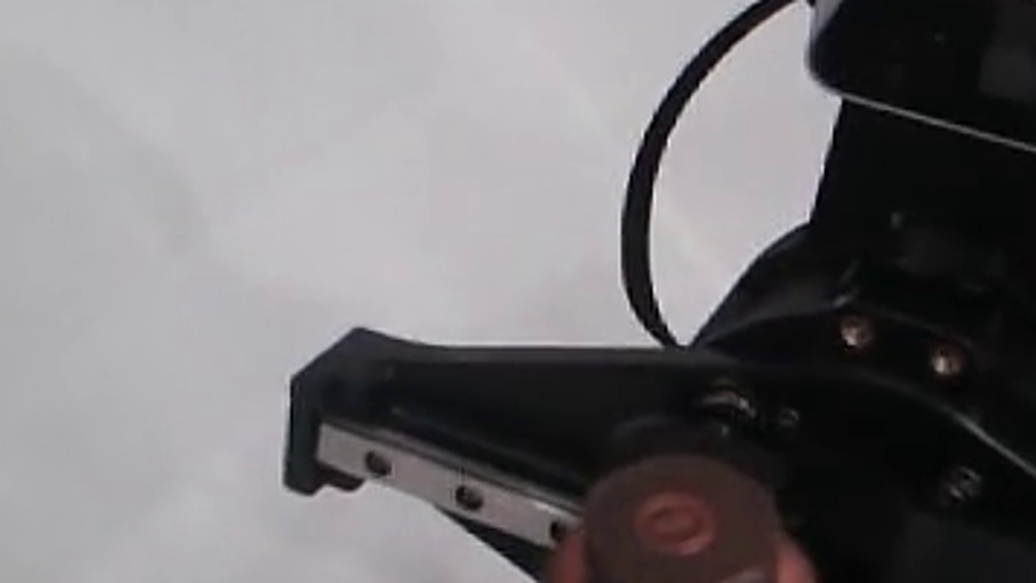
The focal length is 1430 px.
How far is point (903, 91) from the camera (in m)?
0.19
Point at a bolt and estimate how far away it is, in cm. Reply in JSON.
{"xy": [683, 535], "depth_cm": 9.1}
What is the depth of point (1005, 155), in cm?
20.3
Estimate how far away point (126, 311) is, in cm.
38.3
